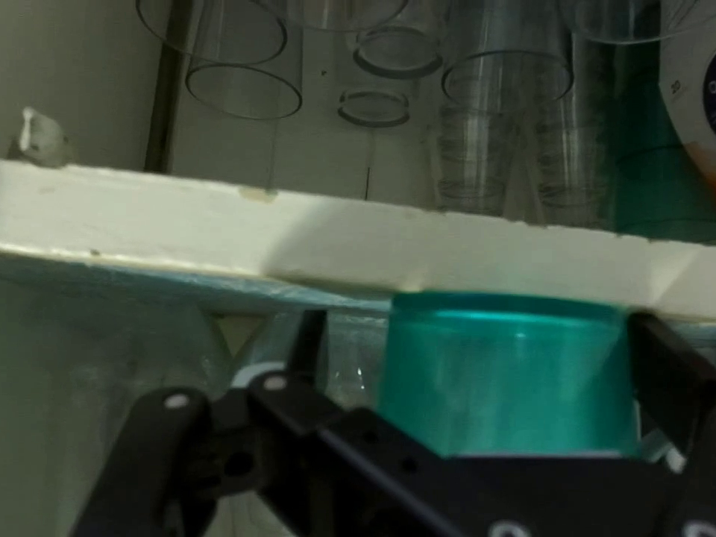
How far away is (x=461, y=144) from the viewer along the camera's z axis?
0.434 m

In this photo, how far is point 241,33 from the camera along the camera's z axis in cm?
35.2

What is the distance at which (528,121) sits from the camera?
44.4cm

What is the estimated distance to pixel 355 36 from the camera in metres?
0.333

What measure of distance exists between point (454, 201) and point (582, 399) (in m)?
0.304

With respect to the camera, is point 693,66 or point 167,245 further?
point 693,66

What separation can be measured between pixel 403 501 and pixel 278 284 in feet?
0.266

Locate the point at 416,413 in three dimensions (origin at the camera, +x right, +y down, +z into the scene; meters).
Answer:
(0.016, 0.039, 0.145)

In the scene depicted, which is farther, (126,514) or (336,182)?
(336,182)

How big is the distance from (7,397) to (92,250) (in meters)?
0.126

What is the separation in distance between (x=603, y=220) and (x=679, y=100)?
4.99 inches

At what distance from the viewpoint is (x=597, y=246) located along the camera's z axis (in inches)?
5.90

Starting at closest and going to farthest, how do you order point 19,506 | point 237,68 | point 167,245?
point 167,245
point 19,506
point 237,68

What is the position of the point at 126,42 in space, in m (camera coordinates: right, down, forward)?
(-0.150, -0.146, 0.357)

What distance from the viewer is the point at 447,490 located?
7.6 cm

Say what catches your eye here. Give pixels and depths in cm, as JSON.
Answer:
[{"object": "teal cup", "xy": [506, 373], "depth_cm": 13.9}, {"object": "white shelf board", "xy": [186, 223], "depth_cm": 13.3}]

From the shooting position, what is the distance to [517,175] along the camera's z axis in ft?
1.470

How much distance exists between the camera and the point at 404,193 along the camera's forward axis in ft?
1.524
